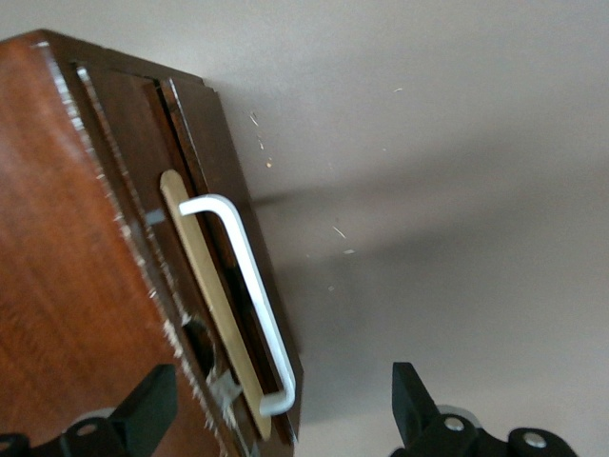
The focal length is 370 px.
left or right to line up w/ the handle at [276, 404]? Left.
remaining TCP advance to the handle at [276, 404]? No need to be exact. 84 mm.
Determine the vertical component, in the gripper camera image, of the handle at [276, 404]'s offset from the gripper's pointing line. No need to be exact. Down by 64 mm.
